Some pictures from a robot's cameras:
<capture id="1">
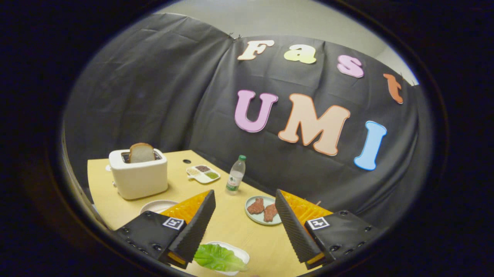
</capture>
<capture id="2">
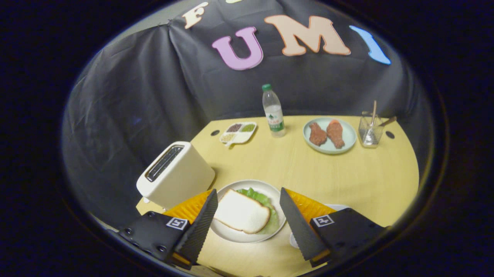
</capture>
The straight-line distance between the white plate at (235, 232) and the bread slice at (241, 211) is 6.6 centimetres.
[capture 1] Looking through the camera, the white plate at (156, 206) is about 27.7 centimetres away.
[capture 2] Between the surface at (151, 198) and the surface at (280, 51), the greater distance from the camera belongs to the surface at (280, 51).
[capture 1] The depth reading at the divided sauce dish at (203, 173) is 64.2 centimetres.
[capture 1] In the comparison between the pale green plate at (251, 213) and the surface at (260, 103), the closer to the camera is the pale green plate at (251, 213).
